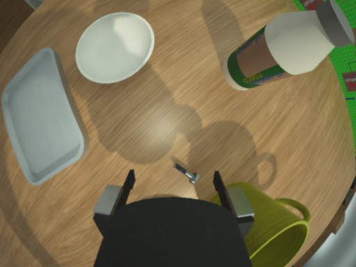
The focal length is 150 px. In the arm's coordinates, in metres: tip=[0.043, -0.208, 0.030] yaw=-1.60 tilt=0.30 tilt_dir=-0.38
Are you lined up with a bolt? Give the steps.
Bolt: pixel (193, 176)
Going straight down, the gripper lands at: (171, 167)
Error right in the image ≈ 0.023 m
Error up in the image ≈ -0.008 m
Image right, in the arm's axes = (cos(yaw), sin(yaw)) = (cos(-1.60), sin(-1.60)) = (-0.029, -1.000)
Image up, in the arm's axes = (-sin(yaw), cos(yaw)) = (1.000, -0.029)
Move = error right * image right + error up * image up = 0.023 * (-0.029, -1.000) + (-0.008) * (1.000, -0.029) = (-0.009, -0.023) m
Goal = tip + move = (0.043, -0.208) + (-0.009, -0.023) = (0.034, -0.231) m
Length of the move = sqrt((-0.009)^2 + (-0.023)^2) = 0.025 m
Lined up (within 0.02 m)? 0.025 >= 0.02, so no
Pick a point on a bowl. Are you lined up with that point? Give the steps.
Bowl: pixel (115, 47)
Going straight down, the gripper lands at: (171, 167)
Error right in the image ≈ -0.070 m
Error up in the image ≈ 0.138 m
Image right, in the arm's axes = (cos(yaw), sin(yaw)) = (cos(-1.60), sin(-1.60)) = (-0.029, -1.000)
Image up, in the arm's axes = (-sin(yaw), cos(yaw)) = (1.000, -0.029)
Move = error right * image right + error up * image up = -0.070 * (-0.029, -1.000) + 0.138 * (1.000, -0.029) = (0.140, 0.066) m
Goal = tip + move = (0.043, -0.208) + (0.140, 0.066) = (0.183, -0.142) m
Length of the move = sqrt(0.140^2 + 0.066^2) = 0.155 m
Lined up (within 0.02 m)? 0.155 >= 0.02, so no
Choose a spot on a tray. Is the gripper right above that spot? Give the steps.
Tray: pixel (43, 118)
Going straight down, the gripper lands at: (171, 167)
Error right in the image ≈ -0.170 m
Error up in the image ≈ 0.056 m
Image right, in the arm's axes = (cos(yaw), sin(yaw)) = (cos(-1.60), sin(-1.60)) = (-0.029, -1.000)
Image up, in the arm's axes = (-sin(yaw), cos(yaw)) = (1.000, -0.029)
Move = error right * image right + error up * image up = -0.170 * (-0.029, -1.000) + 0.056 * (1.000, -0.029) = (0.061, 0.168) m
Goal = tip + move = (0.043, -0.208) + (0.061, 0.168) = (0.104, -0.040) m
Length of the move = sqrt(0.061^2 + 0.168^2) = 0.179 m
Lined up (within 0.02 m)? 0.179 >= 0.02, so no
